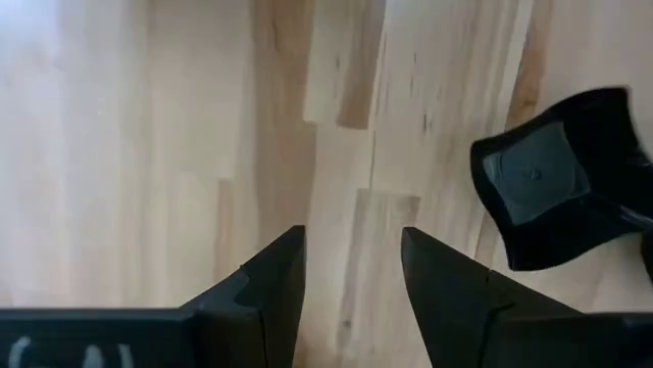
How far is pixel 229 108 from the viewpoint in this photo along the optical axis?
0.758ft

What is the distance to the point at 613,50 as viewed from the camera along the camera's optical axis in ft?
0.672

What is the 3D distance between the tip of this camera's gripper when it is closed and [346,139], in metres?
0.129

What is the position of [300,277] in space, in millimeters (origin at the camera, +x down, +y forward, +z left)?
(26, 94, 8)

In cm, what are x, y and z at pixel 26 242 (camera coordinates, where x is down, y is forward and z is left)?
(4.5, 26.4, 24.5)

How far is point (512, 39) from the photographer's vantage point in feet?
0.684

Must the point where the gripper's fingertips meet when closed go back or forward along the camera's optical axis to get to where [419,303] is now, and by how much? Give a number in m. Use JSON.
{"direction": "back", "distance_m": 0.019}

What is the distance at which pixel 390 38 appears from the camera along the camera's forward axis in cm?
21.4

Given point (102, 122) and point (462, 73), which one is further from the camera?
point (102, 122)

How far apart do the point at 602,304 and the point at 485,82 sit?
0.592 feet

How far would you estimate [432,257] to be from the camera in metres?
0.082

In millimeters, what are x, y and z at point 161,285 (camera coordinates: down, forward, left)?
(78, 261, 133)

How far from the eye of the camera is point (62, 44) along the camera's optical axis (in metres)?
0.232

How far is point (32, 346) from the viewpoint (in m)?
0.034

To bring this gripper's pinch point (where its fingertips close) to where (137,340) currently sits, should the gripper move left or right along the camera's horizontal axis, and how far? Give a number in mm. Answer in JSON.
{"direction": "left", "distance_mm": 30}

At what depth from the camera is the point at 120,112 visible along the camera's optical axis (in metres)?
0.238

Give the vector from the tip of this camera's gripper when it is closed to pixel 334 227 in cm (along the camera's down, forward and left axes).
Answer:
(1.0, 13.1, 0.6)

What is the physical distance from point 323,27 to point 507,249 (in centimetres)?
18.2

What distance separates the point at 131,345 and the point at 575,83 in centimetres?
26.4

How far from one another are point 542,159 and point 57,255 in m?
0.358

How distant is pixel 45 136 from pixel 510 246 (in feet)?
1.100

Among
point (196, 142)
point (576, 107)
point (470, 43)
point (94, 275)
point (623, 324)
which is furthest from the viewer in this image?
point (94, 275)

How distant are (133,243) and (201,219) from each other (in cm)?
6.1

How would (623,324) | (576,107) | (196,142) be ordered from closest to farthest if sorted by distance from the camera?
(623,324)
(576,107)
(196,142)

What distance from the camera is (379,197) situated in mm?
233

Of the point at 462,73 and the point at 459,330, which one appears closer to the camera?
the point at 459,330

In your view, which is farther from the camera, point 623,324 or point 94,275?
point 94,275
